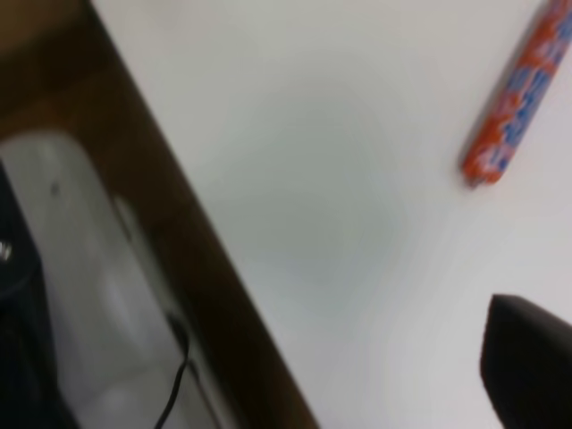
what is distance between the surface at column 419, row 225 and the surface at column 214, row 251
The estimated distance from the surface at column 214, row 251 to the surface at column 419, row 225 is 13.7 centimeters.
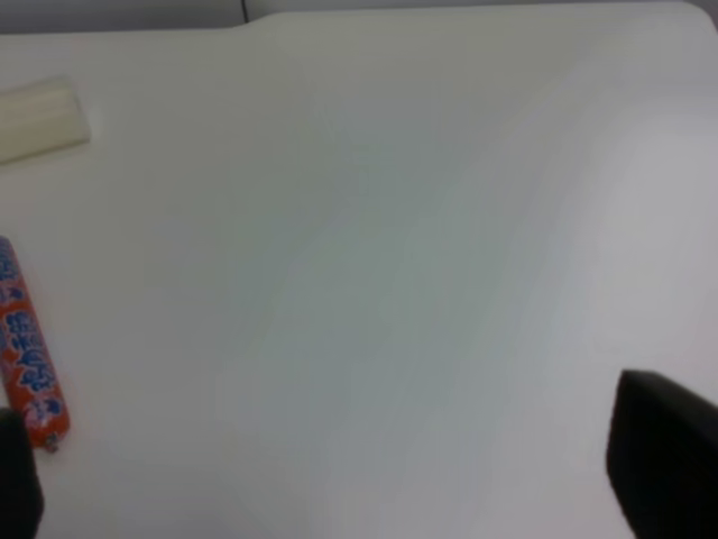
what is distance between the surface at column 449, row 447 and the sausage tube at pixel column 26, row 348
The estimated distance from the sausage tube at pixel column 26, row 348 to the surface at column 449, row 447 is 24.6 centimeters.
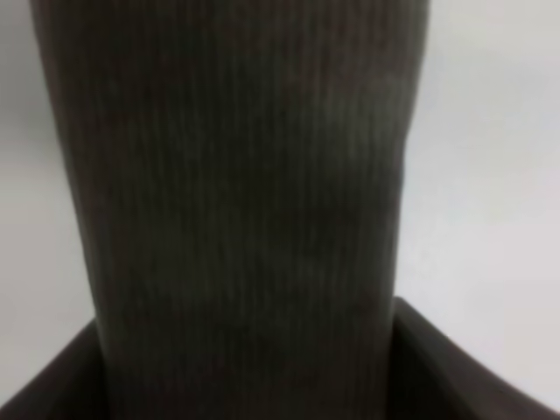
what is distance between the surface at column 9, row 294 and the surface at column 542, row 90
The estimated distance from the surface at column 542, row 90 to the surface at column 9, row 294 is 18.6 centimeters.
